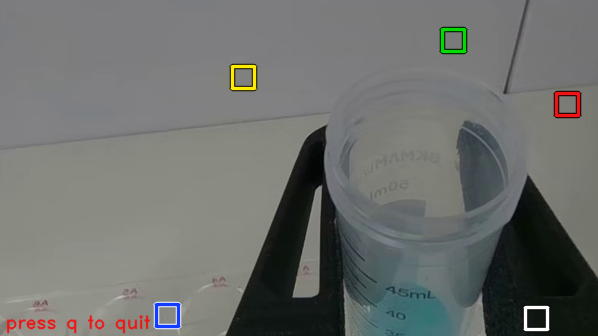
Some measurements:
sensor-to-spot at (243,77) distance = 37.6 centimeters
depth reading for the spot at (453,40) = 36.1 centimeters
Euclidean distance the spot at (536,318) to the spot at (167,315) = 26.6 centimeters
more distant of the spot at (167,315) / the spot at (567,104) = the spot at (567,104)
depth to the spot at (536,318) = 7.0 centimeters
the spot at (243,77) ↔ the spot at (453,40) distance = 15.6 centimeters
